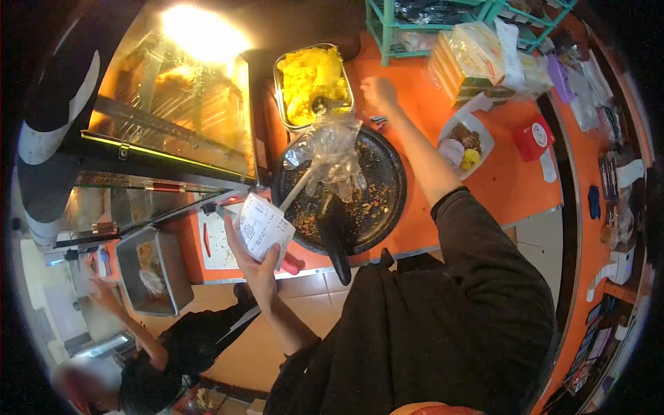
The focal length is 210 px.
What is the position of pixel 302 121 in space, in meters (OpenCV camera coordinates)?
(-0.094, -0.262, 0.549)

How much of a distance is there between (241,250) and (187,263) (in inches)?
22.05

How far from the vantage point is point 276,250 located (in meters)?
0.318

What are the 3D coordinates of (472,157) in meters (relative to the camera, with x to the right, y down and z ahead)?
(0.388, -0.164, 0.498)

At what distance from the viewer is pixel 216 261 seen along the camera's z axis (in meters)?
0.655

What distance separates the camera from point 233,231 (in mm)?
301

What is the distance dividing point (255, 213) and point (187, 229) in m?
0.572

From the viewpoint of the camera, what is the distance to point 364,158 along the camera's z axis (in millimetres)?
544

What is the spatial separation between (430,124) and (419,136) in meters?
0.261

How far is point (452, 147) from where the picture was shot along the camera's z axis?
48.9 cm

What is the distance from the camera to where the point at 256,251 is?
0.308 meters

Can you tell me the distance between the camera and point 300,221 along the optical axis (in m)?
0.560

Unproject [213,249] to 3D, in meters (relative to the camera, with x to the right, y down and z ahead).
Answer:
(-0.430, 0.123, 0.651)

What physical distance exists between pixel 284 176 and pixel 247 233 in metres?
0.280

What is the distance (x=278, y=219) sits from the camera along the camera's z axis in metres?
0.327

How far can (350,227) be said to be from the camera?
1.801 ft
